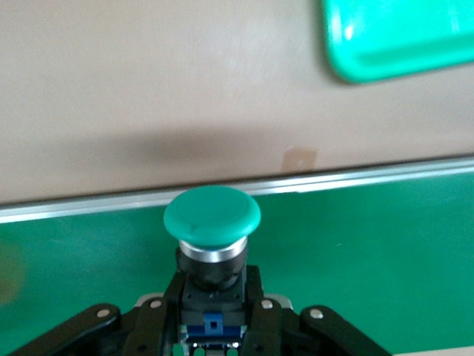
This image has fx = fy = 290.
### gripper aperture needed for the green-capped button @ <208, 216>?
Around 0.039 m

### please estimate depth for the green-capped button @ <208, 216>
Around 0.113 m

